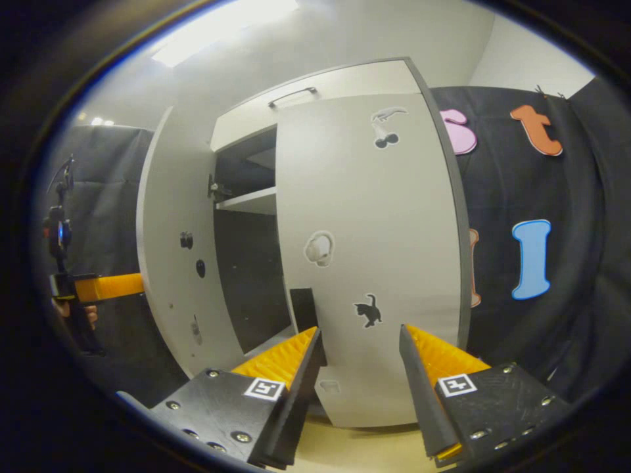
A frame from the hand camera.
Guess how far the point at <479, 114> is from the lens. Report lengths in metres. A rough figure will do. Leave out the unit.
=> 0.44
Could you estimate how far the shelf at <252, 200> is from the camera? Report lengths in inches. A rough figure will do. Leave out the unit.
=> 17
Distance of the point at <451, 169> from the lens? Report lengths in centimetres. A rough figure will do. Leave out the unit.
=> 23
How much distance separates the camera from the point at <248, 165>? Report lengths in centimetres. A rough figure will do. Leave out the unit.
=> 57
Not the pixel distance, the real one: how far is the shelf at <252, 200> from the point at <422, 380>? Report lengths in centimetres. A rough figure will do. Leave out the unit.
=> 45
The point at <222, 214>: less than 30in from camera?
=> Yep
